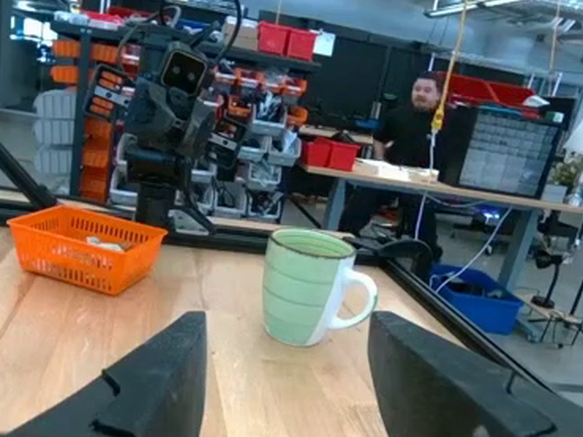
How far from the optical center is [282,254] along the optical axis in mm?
487

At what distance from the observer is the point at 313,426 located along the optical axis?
0.393 m

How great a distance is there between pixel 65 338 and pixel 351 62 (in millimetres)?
4432

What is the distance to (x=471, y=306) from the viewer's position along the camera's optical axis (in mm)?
2739

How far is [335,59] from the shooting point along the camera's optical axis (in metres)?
4.528

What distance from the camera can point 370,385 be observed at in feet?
1.553

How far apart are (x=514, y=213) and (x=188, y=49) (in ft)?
9.407

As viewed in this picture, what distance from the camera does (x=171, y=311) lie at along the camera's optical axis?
53.5 centimetres

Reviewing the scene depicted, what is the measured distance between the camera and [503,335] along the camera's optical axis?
2.809m

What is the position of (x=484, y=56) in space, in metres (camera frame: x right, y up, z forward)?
(1.775, 1.513, 5.062)

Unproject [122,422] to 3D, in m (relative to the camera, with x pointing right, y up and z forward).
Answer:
(-0.020, -0.024, 0.058)

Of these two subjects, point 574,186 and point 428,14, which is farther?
point 428,14

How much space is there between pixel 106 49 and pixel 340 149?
129.5 cm

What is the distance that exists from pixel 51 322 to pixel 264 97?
1866mm

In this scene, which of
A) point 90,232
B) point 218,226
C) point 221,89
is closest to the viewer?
point 90,232

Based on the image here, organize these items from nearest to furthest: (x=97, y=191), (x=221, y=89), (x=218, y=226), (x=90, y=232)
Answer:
(x=90, y=232) < (x=218, y=226) < (x=221, y=89) < (x=97, y=191)

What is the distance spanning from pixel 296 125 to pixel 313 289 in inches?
73.36

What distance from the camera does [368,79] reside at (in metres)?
4.601

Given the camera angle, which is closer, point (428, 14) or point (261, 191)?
point (261, 191)

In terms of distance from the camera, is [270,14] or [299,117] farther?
[270,14]

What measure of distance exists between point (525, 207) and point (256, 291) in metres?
2.323

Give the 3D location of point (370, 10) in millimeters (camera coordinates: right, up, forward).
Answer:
(690, 1872, 4795)

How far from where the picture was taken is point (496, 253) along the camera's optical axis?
140.93 inches
